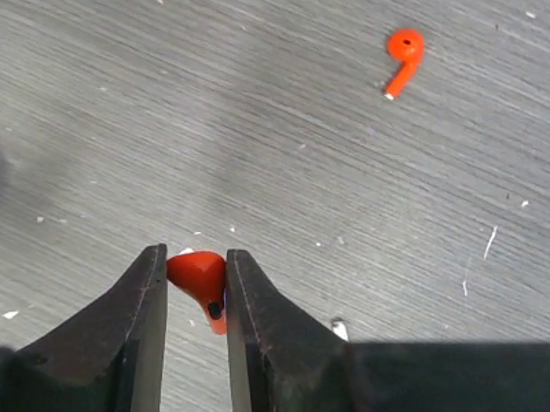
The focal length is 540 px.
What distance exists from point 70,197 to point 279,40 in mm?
135

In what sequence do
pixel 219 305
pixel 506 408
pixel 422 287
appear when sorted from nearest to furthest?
1. pixel 506 408
2. pixel 219 305
3. pixel 422 287

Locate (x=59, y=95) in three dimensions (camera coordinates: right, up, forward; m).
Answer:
(-0.112, 0.058, 0.269)

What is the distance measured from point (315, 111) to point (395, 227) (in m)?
0.071

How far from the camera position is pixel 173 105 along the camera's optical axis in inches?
10.70

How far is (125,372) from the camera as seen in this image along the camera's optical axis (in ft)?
0.227

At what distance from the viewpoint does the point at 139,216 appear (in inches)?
11.00

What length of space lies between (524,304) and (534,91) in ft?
0.349

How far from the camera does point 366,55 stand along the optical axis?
271mm

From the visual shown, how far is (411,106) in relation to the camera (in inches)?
10.85

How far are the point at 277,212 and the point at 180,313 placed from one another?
2.97 inches

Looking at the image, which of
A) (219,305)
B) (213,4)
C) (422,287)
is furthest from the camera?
(422,287)

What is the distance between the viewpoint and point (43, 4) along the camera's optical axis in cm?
26.2

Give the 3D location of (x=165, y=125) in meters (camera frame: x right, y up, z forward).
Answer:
(-0.056, 0.041, 0.273)

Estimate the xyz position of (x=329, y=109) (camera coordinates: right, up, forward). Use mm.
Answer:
(26, 48, 275)

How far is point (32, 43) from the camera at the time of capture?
26.5 cm

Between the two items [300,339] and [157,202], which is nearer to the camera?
[300,339]

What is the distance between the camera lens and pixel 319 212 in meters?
0.282

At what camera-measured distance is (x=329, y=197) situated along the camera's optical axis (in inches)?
11.06

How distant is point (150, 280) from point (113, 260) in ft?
0.591

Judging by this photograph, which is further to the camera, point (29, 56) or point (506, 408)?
point (29, 56)

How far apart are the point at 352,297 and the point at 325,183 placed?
61 millimetres
